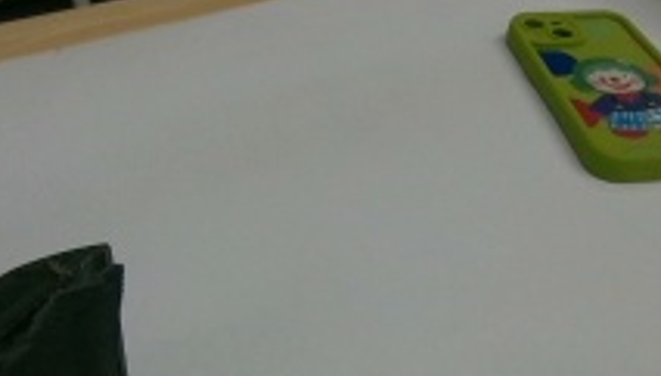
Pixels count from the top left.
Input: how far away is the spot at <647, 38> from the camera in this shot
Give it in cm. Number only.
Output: 38.2
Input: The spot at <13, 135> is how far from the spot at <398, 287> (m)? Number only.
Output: 0.207
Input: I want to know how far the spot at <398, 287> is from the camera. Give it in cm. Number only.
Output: 25.6
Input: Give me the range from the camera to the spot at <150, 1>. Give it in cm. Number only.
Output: 51.2
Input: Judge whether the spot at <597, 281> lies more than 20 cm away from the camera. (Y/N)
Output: Y
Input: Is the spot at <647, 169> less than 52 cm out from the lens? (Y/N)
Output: Y
